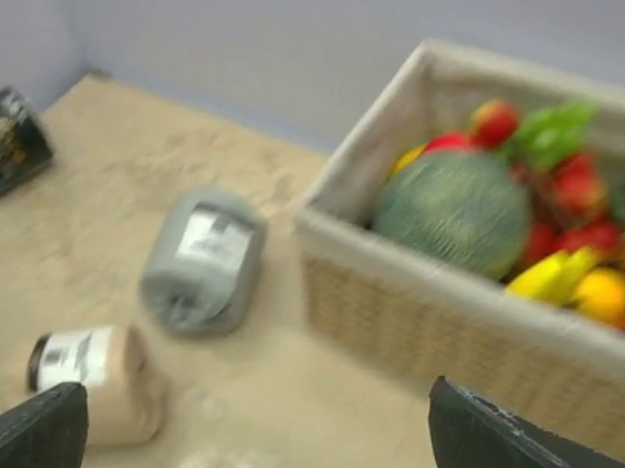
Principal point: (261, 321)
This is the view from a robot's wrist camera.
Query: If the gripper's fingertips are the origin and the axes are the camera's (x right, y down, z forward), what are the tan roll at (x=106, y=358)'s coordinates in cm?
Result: (-12.9, 1.4, 35.9)
